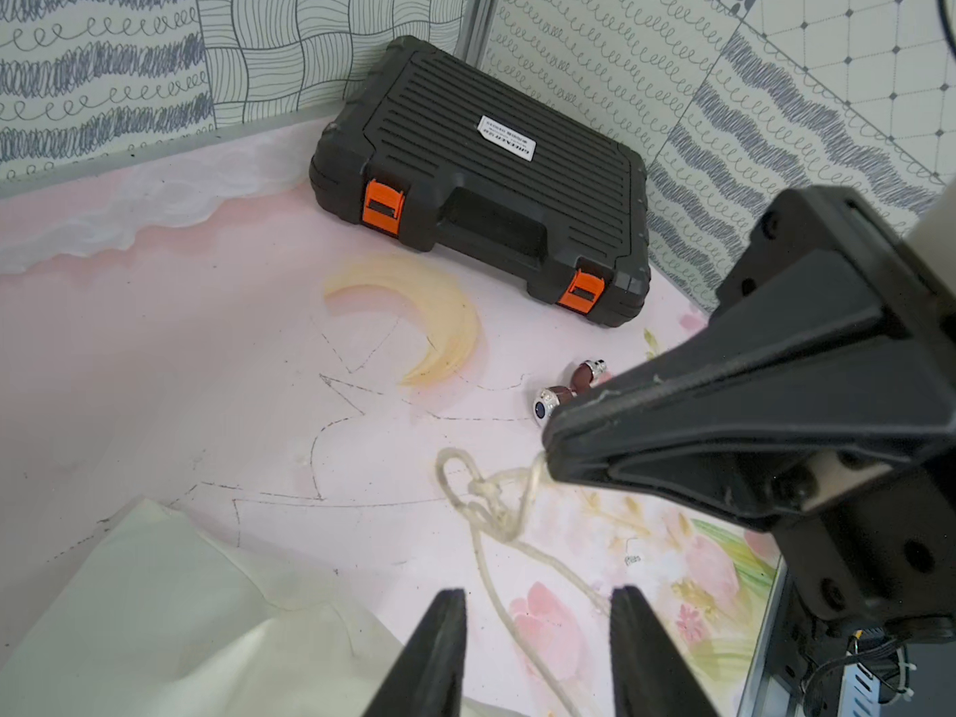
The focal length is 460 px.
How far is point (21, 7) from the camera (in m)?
0.331
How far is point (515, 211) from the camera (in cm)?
49.3
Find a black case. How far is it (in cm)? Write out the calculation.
Position in the image: (548, 218)
Edges: (341, 113), (647, 239)
Size in the image = √((647 − 341)² + (239 − 113)²) = 331 px
Physical size ≈ 35.4 cm
Depth = focal length × physical size / size in the image = 460 × 35.4 / 331 = 49.2 cm
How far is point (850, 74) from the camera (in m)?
0.497
